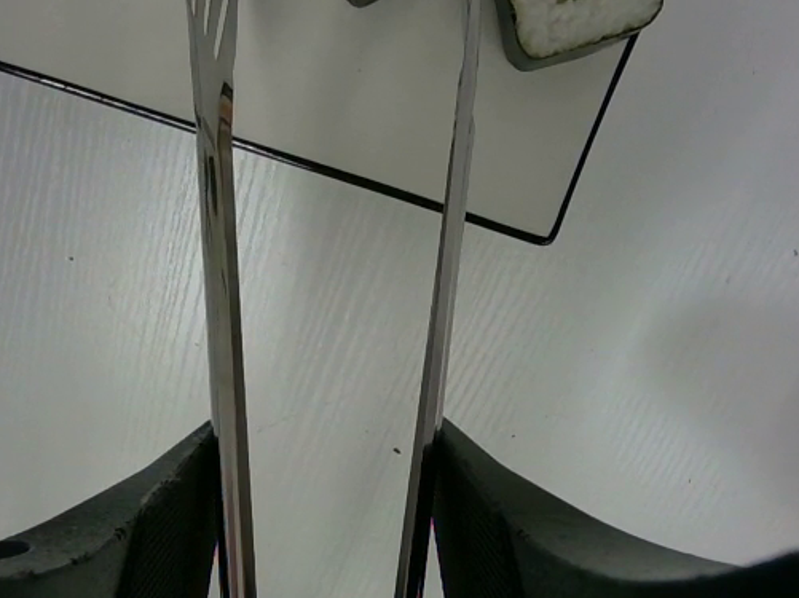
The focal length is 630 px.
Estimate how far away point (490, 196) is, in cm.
23.3
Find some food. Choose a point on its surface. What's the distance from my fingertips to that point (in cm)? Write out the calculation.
Where the fingertips would meet: pixel (320, 432), depth: about 14.9 cm
Food: pixel (562, 15), depth: about 18.4 cm
Forward = object depth - fingertip depth = 18.4 - 14.9 = 3.5 cm
Right of the fingertips: about 7.1 cm
Down from the fingertips: about -11.9 cm
Total distance = sqrt(forward^2 + right^2 + down^2) = sqrt(3.5^2 + 7.1^2 + (-11.9)^2) = 14.3 cm
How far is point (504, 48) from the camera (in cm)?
20.5
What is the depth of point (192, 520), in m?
0.109
